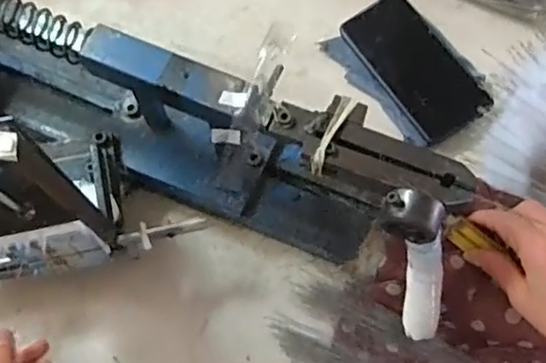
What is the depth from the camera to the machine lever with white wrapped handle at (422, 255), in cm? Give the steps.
Edges: (414, 188), (407, 337)
Physical size across the line of sight: about 10.4 cm
Size in pixels = sqrt((414 - 407)^2 + (337 - 188)^2) = 149 px
Focal length: about 570 px
Distance = focal length * physical size / size in pixels = 570 * 10.4 / 149 = 39.8 cm
